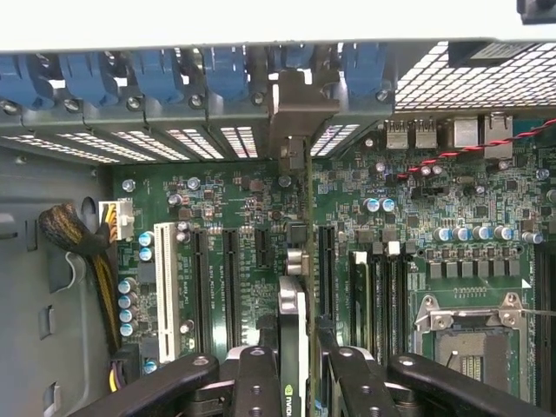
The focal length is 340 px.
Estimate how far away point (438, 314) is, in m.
0.22
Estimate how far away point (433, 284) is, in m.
0.23
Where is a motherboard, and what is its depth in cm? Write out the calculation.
Location: (423, 258)
Opposite edges: (118, 258), (534, 270)
Size in the image = √((534 - 118)² + (270 - 258)²) = 416 px
True size ≈ 27.5 cm
Distance = focal length · true size / size in the image = 340 · 27.5 / 416 = 22.5 cm
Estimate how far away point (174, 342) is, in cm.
21.1
